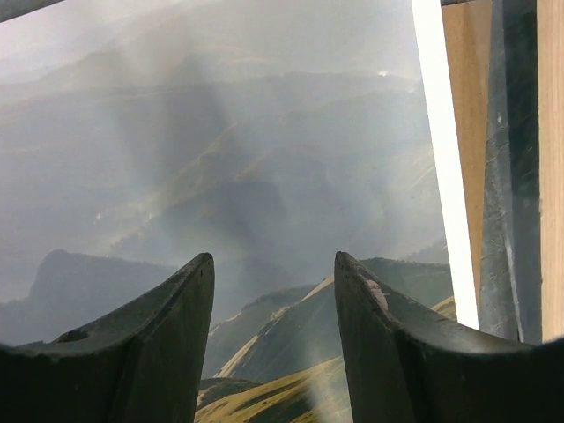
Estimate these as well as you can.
Operator: I'm wondering how far point (128, 92) is from point (201, 217). Use cm.
Robot: 6.6
Operator: Find the depth of point (473, 362). Use cm.
Robot: 4.4
Operator: Answer this for the image: point (201, 217) closer to the camera than point (351, 277)?
Robot: No
Operator: depth from camera for point (377, 206)
Use cm.
Robot: 19.8
Operator: From where this photo was taken, how far away is point (231, 404), in cm?
Robot: 23.2
Operator: Checking: how far is point (473, 362) from point (303, 282), in cm?
Robot: 16.6
Operator: Let me know the depth of point (128, 92). Use cm.
Robot: 16.4
